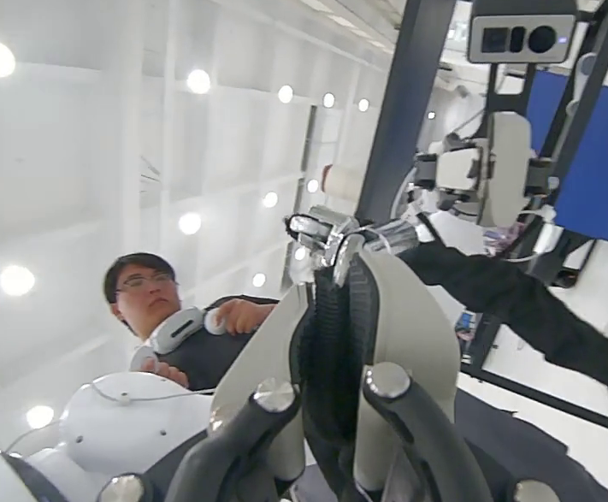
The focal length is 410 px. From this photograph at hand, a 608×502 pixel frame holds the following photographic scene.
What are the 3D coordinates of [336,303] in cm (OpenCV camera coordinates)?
(0.8, 1.5, 11.7)

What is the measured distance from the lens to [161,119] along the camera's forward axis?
358.9 cm

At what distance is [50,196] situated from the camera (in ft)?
9.418

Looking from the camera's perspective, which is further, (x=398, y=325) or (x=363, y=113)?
(x=363, y=113)

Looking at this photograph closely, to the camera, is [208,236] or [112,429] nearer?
[112,429]

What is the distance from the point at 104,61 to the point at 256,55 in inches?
70.80

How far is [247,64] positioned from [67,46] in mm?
1931

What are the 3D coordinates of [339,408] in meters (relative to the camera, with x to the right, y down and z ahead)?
(0.009, 0.043, 0.109)

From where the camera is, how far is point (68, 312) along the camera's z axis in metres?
3.166

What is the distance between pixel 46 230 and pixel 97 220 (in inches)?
14.69

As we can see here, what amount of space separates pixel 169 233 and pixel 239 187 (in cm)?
101.3

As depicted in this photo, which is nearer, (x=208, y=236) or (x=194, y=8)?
(x=194, y=8)

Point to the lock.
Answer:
[327,230]

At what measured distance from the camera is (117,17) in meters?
3.024

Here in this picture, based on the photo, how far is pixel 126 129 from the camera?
323.8 centimetres

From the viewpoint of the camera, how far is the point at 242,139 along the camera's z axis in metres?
4.610

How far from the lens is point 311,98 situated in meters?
5.487

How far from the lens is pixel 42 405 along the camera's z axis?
3132 mm
